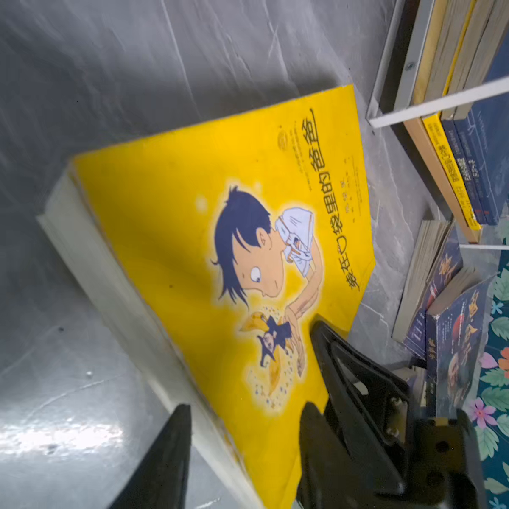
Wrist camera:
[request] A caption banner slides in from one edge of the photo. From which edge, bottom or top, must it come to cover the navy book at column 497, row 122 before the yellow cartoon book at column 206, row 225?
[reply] top
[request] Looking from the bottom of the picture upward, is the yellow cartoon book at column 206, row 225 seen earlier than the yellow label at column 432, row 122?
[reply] yes
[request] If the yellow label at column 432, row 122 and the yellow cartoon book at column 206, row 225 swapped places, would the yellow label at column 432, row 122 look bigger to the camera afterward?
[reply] yes
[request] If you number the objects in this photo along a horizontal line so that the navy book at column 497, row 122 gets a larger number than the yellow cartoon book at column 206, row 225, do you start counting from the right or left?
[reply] left
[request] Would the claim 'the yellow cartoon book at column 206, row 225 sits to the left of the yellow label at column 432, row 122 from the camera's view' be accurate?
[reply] yes
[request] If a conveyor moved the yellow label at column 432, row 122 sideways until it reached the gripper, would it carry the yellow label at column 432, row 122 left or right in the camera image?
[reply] left
